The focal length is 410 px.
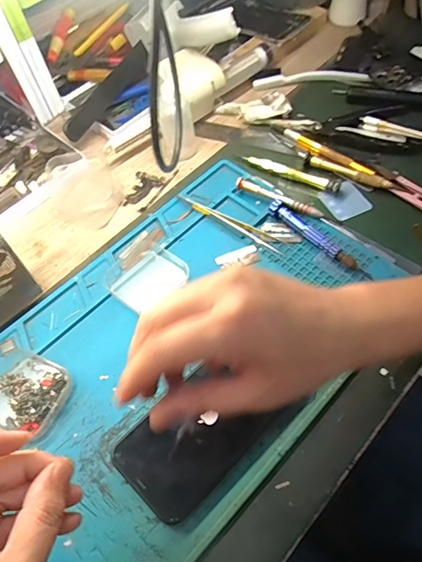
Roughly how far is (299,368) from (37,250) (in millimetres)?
321

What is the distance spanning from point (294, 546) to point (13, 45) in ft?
1.74

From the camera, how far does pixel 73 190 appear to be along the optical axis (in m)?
0.46

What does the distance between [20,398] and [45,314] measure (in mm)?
86

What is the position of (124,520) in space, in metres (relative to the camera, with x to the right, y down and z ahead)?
(-0.062, 0.171, 0.283)

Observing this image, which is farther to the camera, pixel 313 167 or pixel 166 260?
pixel 313 167

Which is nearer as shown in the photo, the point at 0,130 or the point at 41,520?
the point at 41,520

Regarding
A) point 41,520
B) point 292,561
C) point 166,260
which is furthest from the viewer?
point 292,561

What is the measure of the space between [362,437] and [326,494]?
0.166 ft

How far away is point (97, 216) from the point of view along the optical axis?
0.45m

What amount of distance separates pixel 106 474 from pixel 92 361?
95 mm

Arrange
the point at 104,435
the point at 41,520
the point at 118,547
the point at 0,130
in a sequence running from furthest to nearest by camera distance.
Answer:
the point at 0,130 > the point at 104,435 > the point at 118,547 > the point at 41,520

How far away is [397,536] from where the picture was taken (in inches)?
17.30

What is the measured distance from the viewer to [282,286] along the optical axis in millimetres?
225

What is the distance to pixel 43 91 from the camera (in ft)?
1.66

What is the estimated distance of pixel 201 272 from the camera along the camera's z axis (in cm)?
39.5

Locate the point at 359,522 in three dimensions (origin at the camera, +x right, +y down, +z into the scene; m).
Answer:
(0.175, 0.283, 0.454)

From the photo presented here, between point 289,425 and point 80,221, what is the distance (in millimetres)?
294

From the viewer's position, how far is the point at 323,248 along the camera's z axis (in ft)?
1.28

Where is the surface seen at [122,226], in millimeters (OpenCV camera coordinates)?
(-90, -55, 438)

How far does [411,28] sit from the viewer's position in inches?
23.83

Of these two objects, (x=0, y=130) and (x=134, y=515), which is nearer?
(x=134, y=515)

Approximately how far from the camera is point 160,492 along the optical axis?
11.21 inches
